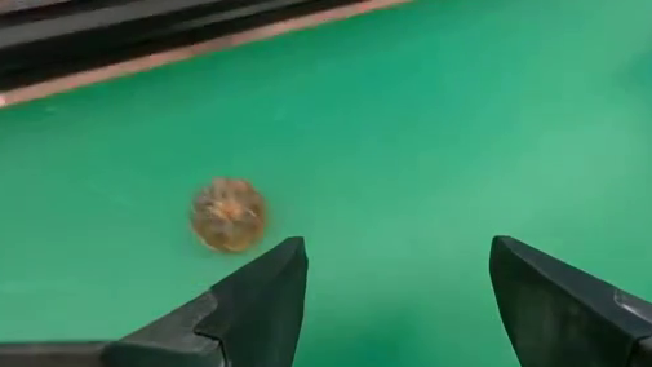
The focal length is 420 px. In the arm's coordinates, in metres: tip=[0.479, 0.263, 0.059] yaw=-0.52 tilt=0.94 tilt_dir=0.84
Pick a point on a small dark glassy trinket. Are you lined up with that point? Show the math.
Small dark glassy trinket: pixel (229, 204)
Going straight down, the gripper lands at: (360, 300)
Error right in the picture ≈ -0.048 m
Error up in the picture ≈ 0.029 m
Picture right, in the arm's axes = (cos(yaw), sin(yaw)) = (cos(-0.52), sin(-0.52)) = (0.868, -0.497)
Picture up, in the arm's axes = (-sin(yaw), cos(yaw)) = (0.497, 0.868)
Move = error right × picture right + error up × picture up = -0.048 × (0.868, -0.497) + 0.029 × (0.497, 0.868) = (-0.027, 0.049) m
New position = tip + move = (0.479, 0.263) + (-0.027, 0.049) = (0.452, 0.312) m
Distance to move = √((-0.027)² + 0.049²) = 0.056 m
Lined up (within 0.02 m)? 0.056 ≥ 0.02, so no
